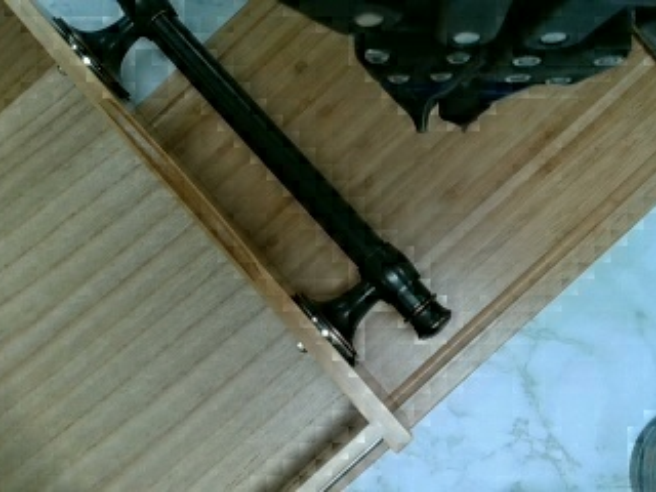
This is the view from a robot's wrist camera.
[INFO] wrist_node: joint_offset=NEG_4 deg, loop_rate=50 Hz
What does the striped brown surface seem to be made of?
Wood
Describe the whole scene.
A wooden panel with a black bar handle runs diagonally across the view, with light wood on one side and browner wood on the other. A dark gripper with round metallic spots reaches in from the top. A pale, marble-patterned surface shows at the right and in the upper left.
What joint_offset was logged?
NEG_4 deg
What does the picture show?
A black bar handle is mounted on the edge of a wooden drawer or box, with part of a dark gripper visible at the top.
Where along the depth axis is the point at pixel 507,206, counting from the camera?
42.6 cm
